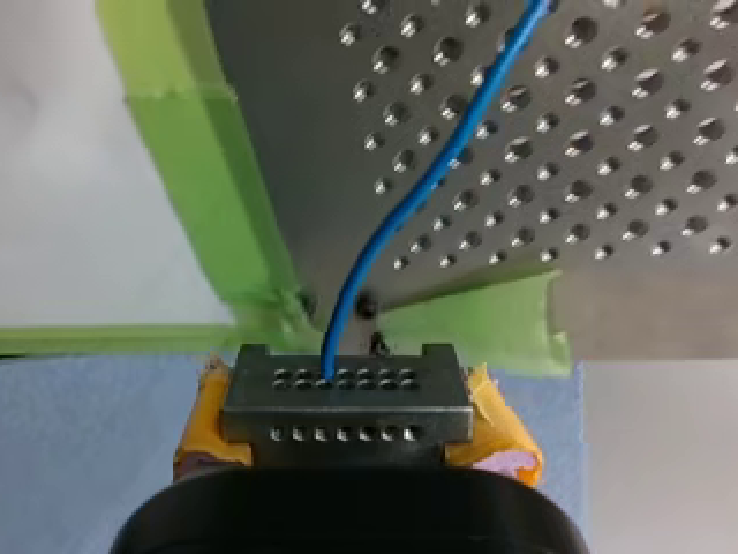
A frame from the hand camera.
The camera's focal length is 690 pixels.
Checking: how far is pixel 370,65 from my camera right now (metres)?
Close to 0.238 metres.
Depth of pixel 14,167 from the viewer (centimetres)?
29.8 centimetres or so.
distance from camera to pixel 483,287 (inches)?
Somewhere near 12.0 inches.
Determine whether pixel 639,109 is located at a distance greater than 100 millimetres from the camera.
Yep.
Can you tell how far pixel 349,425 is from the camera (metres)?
That's 0.111 metres.
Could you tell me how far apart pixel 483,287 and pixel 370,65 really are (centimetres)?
~11.2 centimetres
